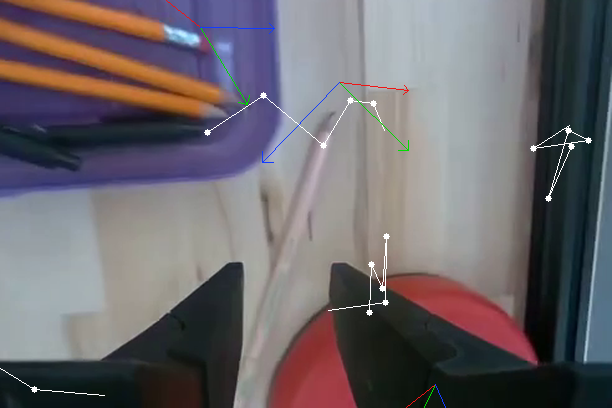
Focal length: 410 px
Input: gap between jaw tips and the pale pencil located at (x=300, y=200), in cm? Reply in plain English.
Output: 9.0cm away.
